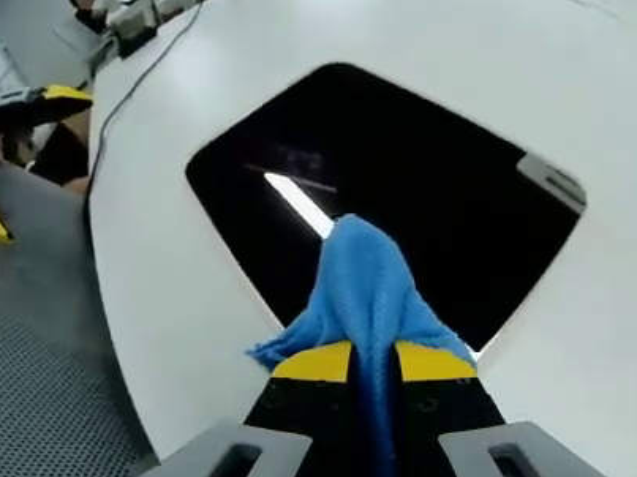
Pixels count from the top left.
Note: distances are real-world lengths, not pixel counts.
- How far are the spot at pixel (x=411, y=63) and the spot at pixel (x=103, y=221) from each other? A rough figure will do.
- around 11 inches
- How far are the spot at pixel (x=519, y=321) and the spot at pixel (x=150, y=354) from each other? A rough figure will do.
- around 7 inches
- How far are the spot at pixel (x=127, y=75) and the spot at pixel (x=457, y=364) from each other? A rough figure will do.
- around 23 inches
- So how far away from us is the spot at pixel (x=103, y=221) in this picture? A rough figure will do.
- around 9 inches
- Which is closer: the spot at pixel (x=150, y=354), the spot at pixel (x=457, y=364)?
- the spot at pixel (x=457, y=364)
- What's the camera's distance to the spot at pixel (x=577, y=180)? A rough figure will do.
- around 6 inches
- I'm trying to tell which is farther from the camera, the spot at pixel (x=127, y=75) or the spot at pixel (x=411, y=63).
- the spot at pixel (x=127, y=75)
